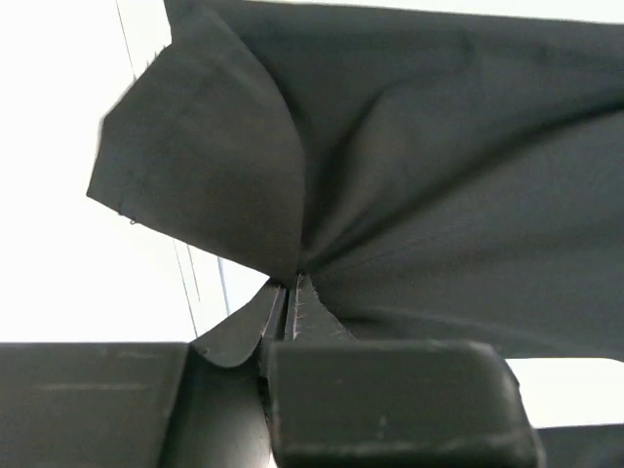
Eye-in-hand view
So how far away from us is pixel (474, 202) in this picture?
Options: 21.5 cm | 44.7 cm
21.5 cm
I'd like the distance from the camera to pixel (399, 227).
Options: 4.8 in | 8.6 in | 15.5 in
8.6 in
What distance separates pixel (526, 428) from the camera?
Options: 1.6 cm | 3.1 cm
3.1 cm
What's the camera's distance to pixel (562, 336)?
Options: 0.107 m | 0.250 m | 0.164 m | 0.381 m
0.250 m
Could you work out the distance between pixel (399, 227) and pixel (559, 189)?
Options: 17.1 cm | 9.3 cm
9.3 cm
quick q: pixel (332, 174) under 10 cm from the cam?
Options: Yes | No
No
